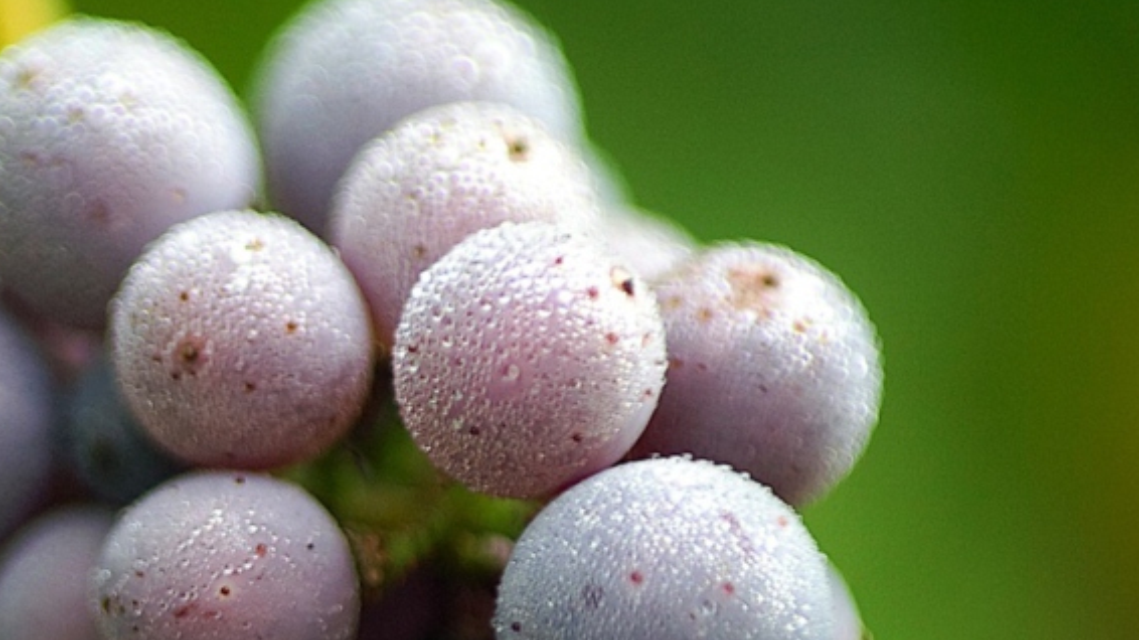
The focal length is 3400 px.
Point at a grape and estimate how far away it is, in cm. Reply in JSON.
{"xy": [665, 624], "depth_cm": 13.5}
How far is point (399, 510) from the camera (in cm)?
15.2
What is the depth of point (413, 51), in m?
0.16
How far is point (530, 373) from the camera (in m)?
0.14
